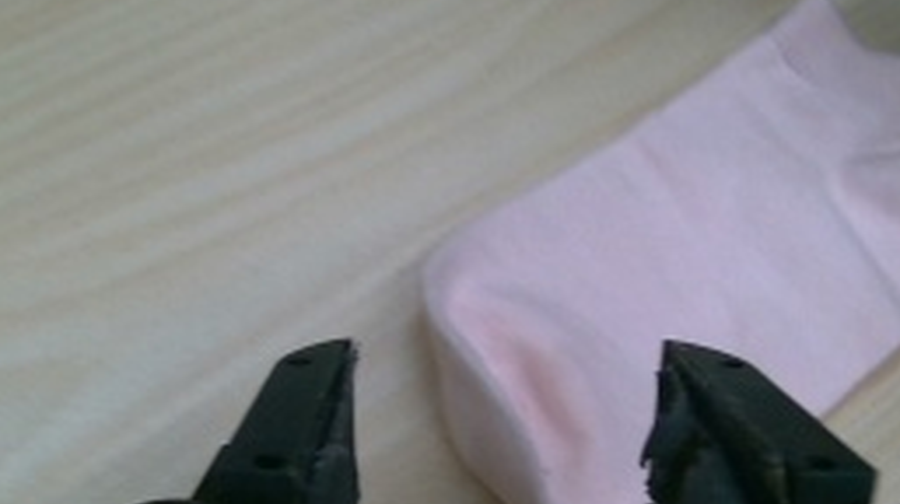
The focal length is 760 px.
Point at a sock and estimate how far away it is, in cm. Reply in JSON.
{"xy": [768, 208], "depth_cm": 18.6}
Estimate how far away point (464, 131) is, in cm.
18.3
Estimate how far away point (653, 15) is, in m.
0.205
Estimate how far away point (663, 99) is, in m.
0.195
